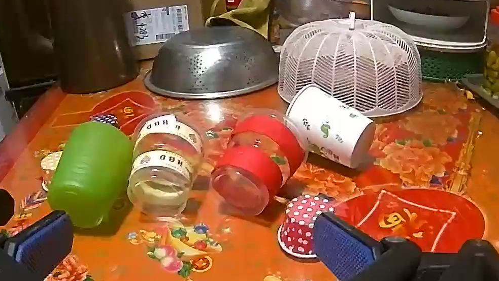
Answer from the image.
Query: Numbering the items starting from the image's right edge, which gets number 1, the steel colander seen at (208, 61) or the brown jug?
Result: the steel colander
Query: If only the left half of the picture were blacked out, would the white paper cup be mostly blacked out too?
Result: no
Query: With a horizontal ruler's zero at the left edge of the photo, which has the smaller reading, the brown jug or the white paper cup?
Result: the brown jug
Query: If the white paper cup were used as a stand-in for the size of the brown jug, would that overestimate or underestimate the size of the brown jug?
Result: underestimate
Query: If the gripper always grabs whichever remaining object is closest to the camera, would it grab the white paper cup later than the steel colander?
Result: no
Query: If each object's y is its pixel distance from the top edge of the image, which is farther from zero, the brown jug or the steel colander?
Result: the steel colander
